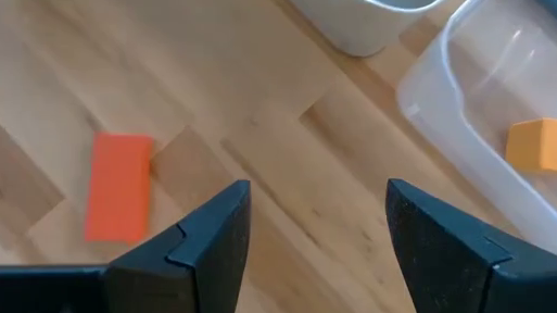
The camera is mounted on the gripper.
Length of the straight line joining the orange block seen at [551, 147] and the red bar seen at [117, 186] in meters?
0.247 m
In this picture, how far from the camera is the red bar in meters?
0.199 m
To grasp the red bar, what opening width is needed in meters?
0.033 m
